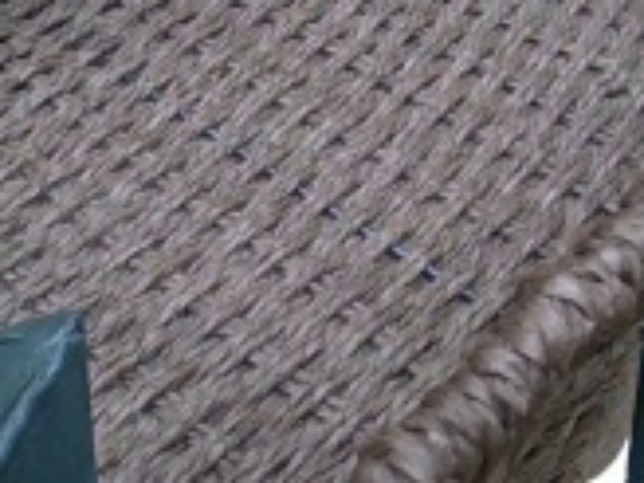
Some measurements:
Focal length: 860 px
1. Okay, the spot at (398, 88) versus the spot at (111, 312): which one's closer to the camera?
spot at (111, 312)
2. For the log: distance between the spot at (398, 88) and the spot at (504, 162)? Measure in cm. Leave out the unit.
4.6
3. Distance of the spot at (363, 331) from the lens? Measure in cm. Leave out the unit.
23.2
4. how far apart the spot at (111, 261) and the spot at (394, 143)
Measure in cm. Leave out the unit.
9.7
